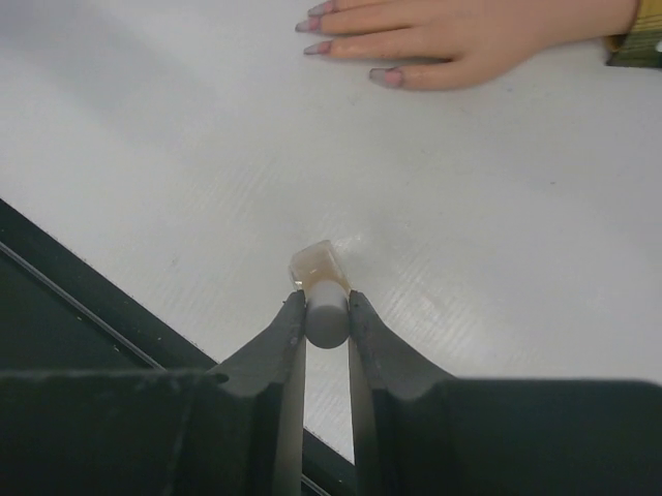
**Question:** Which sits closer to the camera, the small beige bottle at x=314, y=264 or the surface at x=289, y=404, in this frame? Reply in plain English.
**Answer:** The surface at x=289, y=404.

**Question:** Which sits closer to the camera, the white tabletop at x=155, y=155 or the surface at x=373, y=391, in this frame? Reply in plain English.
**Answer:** The surface at x=373, y=391.

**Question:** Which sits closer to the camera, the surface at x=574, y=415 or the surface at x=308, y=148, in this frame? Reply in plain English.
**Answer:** The surface at x=574, y=415.

